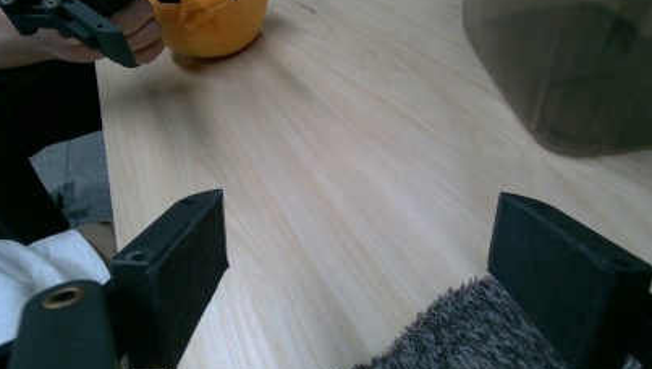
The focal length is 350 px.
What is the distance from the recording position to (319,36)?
15.12 inches

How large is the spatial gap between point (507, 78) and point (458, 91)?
3.7 cm

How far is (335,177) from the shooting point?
0.785 feet

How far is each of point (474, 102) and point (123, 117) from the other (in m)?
0.323

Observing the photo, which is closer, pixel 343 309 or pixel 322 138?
pixel 343 309

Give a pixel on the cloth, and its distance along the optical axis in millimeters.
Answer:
(474, 335), 136 millimeters

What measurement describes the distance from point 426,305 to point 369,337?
0.032 m

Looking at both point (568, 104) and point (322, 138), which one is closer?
point (568, 104)

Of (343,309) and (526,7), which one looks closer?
(343,309)

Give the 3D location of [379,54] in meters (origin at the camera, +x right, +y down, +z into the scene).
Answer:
(0.051, -0.124, 0.335)

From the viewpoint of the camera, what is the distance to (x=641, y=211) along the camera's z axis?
0.183 metres

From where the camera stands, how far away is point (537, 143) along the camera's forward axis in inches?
8.89

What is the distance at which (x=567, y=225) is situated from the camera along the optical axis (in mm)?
72

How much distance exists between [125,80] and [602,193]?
1.486 feet

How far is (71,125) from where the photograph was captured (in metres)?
1.225

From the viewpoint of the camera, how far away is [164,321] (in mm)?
65

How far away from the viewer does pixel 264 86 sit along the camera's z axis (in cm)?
33.5

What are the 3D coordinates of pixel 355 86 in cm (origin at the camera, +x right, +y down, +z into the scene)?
(2.5, -8.6, 30.7)
